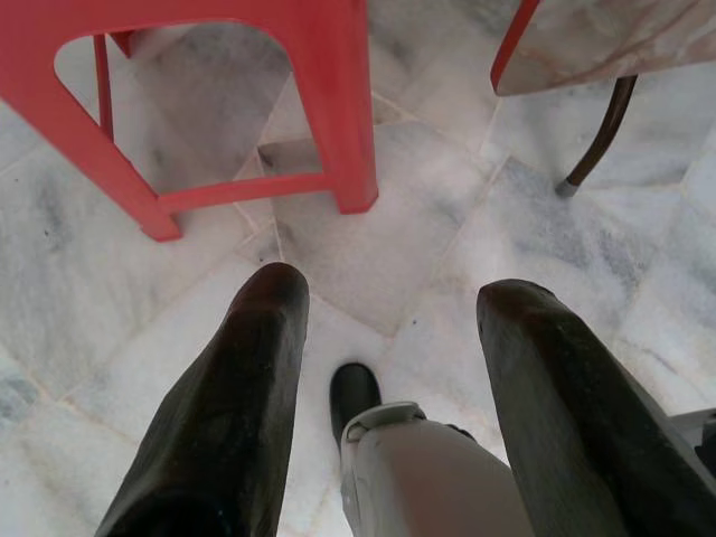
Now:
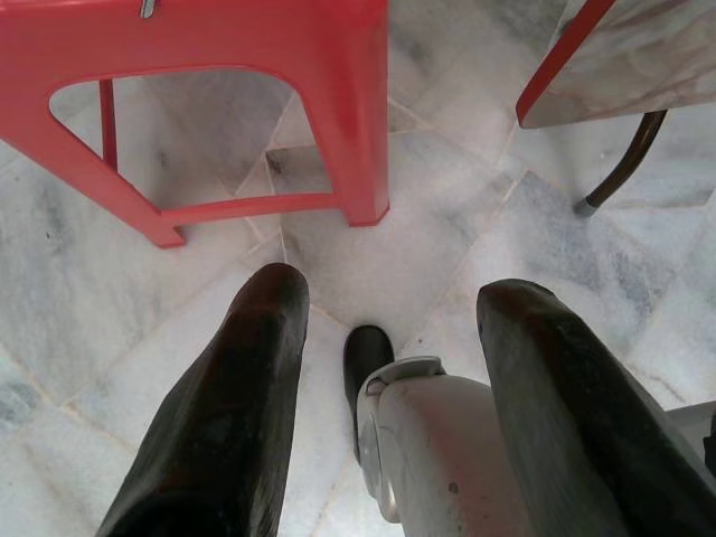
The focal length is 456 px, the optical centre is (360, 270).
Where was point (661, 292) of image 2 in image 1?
[646, 267]
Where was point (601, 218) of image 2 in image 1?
[582, 198]
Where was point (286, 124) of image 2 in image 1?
[277, 120]
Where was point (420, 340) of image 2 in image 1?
[414, 322]
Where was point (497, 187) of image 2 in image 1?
[481, 172]
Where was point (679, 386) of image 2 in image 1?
[670, 357]
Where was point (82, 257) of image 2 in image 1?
[80, 253]
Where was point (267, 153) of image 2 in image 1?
[259, 148]
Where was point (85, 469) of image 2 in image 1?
[83, 464]
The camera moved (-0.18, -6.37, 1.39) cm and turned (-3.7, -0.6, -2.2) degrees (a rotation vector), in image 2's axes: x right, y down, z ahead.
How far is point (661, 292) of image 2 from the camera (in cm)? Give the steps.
Match in image 1: (646, 267)
Lens distortion: small
Corrected for the turn = (646, 267) rotated by (3.7, 0.6, 2.2) degrees = (654, 249)
Shift in y = 249 - 292 = -43 px
Pixels from centre = 249 - 270 = -21 px
Depth = (focal length * move down - pixels from centre * move ahead) / shift = (456 * (-6.37) - (-21) * 1.39) / (-43) = (-2904.72 - (-29.19)) / (-43) = -2875.53 / (-43) = 66.9 cm
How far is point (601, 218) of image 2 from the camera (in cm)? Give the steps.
Match in image 1: (582, 198)
Lens distortion: small
Corrected for the turn = (582, 198) rotated by (3.7, 0.6, 2.2) degrees = (594, 176)
Shift in y = 176 - 218 = -42 px
Pixels from centre = 176 - 270 = -94 px
Depth = (focal length * move down - pixels from centre * move ahead) / shift = (456 * (-6.37) - (-94) * 1.39) / (-42) = (-2904.72 - (-130.66)) / (-42) = -2774.06 / (-42) = 66.0 cm
